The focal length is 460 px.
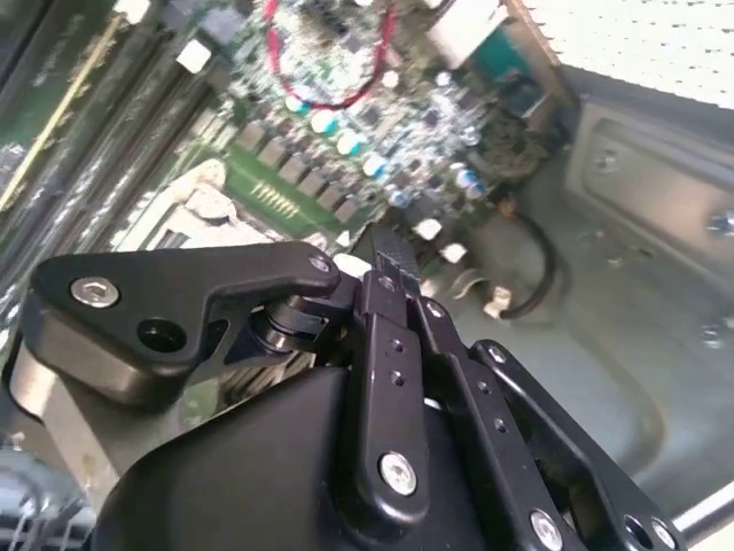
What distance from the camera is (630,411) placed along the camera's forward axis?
0.479 feet

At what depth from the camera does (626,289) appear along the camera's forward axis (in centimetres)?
16.3

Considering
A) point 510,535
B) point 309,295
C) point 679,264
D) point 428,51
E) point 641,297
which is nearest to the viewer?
point 510,535

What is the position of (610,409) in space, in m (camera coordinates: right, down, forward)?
(0.082, 0.045, 0.151)

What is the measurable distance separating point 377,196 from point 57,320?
0.520 feet

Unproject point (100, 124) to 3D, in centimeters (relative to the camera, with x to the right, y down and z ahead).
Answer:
(-9.5, -5.4, 16.1)

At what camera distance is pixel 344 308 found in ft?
0.37

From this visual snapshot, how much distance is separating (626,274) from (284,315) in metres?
0.13

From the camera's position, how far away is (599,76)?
0.14 meters

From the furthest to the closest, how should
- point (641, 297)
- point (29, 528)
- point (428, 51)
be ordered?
point (29, 528) > point (428, 51) > point (641, 297)

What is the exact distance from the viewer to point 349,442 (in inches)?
2.71

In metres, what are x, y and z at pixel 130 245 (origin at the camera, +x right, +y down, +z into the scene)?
(-0.099, -0.012, 0.189)

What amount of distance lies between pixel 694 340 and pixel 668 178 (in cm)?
5.1

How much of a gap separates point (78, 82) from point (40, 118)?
2.0 centimetres

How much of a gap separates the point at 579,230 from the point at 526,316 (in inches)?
1.65

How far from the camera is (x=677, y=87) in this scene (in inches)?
4.55

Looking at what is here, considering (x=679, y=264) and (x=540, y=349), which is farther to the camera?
(x=540, y=349)

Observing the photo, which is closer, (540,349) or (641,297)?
(641,297)

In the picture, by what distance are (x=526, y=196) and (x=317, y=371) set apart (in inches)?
6.56

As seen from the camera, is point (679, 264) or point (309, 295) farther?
point (679, 264)

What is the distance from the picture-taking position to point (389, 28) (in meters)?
0.17

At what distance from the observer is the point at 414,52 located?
177 mm

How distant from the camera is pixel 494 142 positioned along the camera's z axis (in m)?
0.21
